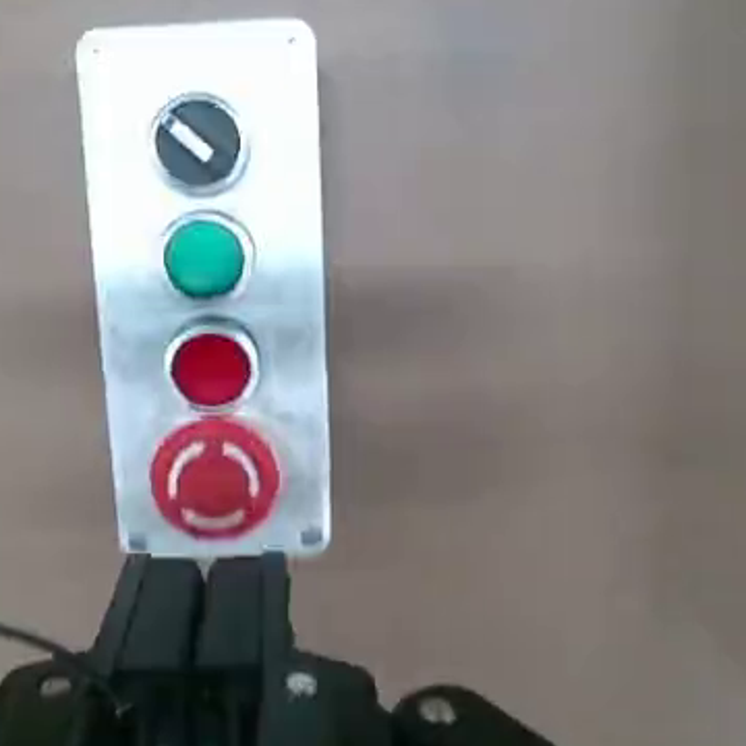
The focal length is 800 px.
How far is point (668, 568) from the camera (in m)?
0.34
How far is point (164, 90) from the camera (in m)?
0.23
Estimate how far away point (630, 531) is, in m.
0.33
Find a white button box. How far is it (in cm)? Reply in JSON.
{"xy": [202, 287], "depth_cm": 23.6}
